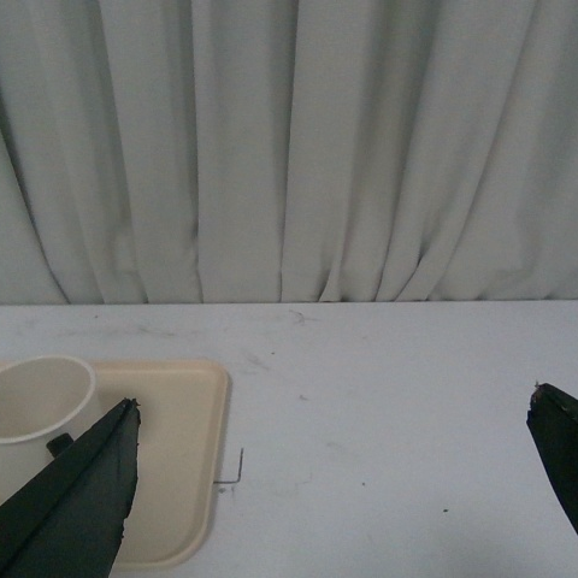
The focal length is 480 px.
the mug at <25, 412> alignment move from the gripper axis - Left 22.0 cm and down 21.8 cm
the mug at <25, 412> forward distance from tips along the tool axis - 22.2 cm
